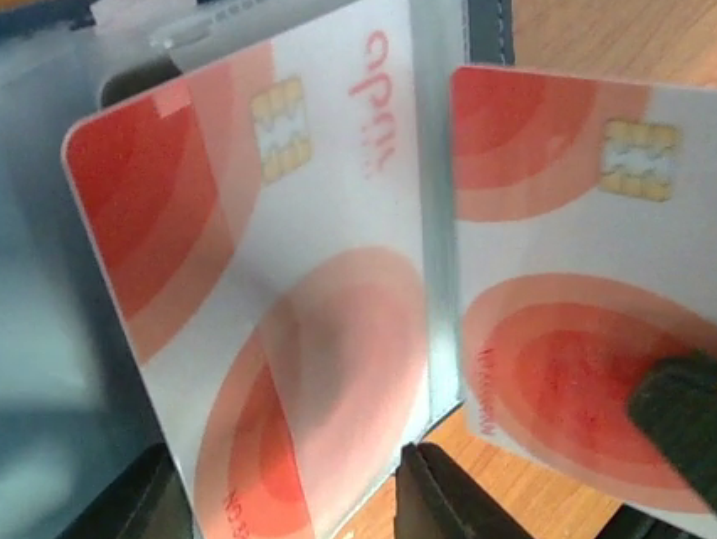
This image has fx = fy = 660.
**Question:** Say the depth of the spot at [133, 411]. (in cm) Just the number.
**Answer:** 8.4

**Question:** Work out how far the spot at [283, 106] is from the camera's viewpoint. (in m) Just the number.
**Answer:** 0.076

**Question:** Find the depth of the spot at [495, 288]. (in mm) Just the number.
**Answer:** 117

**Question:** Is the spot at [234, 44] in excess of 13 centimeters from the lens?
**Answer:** No.

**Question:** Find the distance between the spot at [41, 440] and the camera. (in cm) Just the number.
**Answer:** 7.5

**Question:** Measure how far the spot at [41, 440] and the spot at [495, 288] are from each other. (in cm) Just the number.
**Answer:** 7.6

